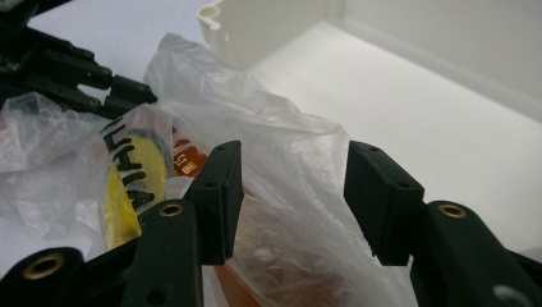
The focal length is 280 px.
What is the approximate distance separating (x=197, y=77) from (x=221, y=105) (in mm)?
32

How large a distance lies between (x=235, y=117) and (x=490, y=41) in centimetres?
23.2

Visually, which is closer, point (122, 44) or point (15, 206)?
point (15, 206)

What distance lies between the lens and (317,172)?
0.208 meters

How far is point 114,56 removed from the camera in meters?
0.329

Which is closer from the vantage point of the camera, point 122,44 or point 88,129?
point 88,129

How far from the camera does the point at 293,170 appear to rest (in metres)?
0.209

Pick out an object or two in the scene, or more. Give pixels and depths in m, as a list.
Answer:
- yellow packet [132,186]: 0.167 m
- bag [281,147]: 0.216 m

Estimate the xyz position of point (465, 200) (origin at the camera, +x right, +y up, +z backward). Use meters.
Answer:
(0.142, -0.034, -0.201)

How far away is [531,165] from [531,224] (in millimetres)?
51

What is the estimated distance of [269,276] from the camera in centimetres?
16.8

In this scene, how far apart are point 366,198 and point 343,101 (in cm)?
18.7

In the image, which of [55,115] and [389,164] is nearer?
[389,164]

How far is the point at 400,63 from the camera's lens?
0.284m

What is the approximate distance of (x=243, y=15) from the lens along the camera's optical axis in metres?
0.252

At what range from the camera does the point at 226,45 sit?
0.245 meters

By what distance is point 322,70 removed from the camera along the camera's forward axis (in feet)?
0.940

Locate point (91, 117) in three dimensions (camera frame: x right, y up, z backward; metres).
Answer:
(-0.143, 0.029, -0.221)
